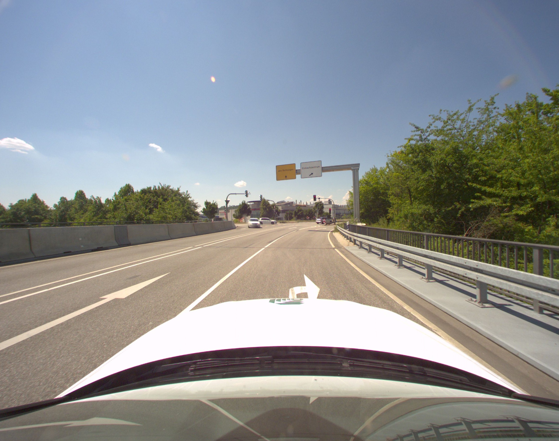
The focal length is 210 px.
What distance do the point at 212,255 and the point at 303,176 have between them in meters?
19.8

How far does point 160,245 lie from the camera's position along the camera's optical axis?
40.2 ft

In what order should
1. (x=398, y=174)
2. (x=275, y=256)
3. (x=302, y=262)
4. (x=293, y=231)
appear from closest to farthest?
(x=302, y=262) < (x=275, y=256) < (x=398, y=174) < (x=293, y=231)

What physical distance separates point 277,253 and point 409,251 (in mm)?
5339

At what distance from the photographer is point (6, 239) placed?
7364 mm

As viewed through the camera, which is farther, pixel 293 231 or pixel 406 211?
pixel 293 231

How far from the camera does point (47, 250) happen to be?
8441 millimetres

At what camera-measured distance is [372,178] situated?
26.1 metres

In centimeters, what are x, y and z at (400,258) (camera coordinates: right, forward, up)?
(402, 720, -134)

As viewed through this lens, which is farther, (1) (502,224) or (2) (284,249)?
(1) (502,224)

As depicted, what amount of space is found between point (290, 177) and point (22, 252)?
23.2 metres

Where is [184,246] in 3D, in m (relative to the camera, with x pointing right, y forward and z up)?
(-5.65, 11.95, -1.55)

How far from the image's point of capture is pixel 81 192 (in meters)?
42.1

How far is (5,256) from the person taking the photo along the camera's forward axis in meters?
7.23

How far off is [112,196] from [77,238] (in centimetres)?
3691

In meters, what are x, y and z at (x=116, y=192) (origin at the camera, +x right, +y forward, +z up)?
(-30.87, 38.78, 4.90)

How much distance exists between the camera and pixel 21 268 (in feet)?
21.5

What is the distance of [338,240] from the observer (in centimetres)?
1397

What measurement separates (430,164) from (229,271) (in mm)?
15155

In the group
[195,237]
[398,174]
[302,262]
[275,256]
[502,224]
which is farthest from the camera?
[398,174]

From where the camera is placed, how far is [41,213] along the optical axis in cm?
4194

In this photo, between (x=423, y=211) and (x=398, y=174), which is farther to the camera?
(x=398, y=174)

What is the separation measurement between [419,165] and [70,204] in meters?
57.3
